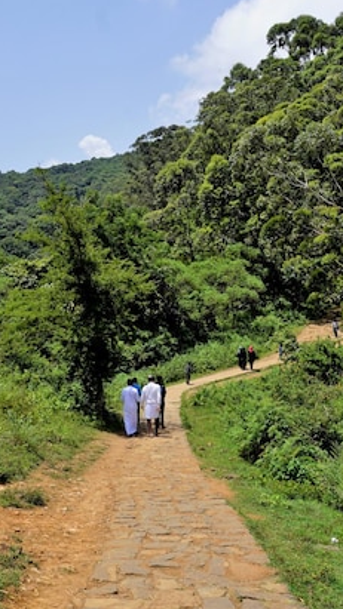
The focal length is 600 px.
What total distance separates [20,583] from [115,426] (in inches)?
401

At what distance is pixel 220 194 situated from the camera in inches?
1672

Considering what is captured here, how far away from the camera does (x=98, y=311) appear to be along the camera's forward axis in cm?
1530

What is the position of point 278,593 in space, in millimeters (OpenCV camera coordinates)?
(913, 2458, 5245)

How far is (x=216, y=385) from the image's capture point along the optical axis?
71.0 ft

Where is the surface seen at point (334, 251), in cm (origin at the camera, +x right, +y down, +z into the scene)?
(684, -225, 2486)

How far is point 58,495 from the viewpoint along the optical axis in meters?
8.54

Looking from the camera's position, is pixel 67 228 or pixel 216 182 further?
pixel 216 182

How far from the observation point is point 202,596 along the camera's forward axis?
5.19m

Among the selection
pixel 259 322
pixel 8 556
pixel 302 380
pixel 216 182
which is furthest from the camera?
pixel 216 182

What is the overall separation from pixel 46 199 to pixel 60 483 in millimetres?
8098

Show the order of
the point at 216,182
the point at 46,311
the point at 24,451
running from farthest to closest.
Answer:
the point at 216,182, the point at 46,311, the point at 24,451

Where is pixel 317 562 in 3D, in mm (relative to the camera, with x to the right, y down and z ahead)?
(1436, 2536, 6040)

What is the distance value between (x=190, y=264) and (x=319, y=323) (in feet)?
28.8

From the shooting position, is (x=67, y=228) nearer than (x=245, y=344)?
Yes

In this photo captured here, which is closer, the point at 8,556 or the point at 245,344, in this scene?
the point at 8,556

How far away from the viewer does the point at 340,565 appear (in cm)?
600

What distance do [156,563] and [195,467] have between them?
5.07m

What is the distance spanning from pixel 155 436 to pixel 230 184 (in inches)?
1224

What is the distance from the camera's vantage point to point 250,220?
39676 millimetres

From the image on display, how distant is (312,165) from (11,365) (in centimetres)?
1522

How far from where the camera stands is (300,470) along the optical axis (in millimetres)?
10259

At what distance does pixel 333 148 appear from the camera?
2376 cm
